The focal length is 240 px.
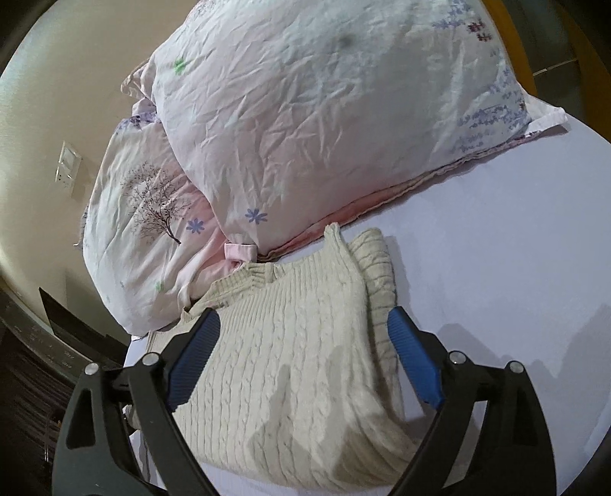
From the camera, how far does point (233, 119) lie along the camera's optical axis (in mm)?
206

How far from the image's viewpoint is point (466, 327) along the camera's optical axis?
13.3 cm

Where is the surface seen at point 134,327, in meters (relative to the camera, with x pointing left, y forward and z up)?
(0.419, 0.420, -0.196)

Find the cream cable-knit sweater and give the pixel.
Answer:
[298,359]

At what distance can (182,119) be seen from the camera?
225 mm

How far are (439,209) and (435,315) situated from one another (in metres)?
0.11

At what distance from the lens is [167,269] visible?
35.5 centimetres

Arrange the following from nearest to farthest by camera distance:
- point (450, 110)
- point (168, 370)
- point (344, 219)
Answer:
point (168, 370), point (450, 110), point (344, 219)

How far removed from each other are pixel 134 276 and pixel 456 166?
55.0cm

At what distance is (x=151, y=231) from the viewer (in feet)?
1.09

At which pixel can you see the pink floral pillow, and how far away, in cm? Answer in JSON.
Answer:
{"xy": [306, 115], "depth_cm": 19.2}

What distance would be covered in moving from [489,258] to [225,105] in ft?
0.93

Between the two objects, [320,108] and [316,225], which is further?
[316,225]

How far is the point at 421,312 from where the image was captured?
163 mm

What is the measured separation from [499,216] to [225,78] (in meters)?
0.29

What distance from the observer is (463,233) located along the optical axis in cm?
17.9

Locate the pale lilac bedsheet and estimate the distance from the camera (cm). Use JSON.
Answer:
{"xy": [497, 237], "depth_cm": 15.5}

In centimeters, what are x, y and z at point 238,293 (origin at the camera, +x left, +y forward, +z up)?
(9.9, 31.6, -6.6)

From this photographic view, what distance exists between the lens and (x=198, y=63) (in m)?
0.18

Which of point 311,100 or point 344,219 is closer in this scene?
point 311,100
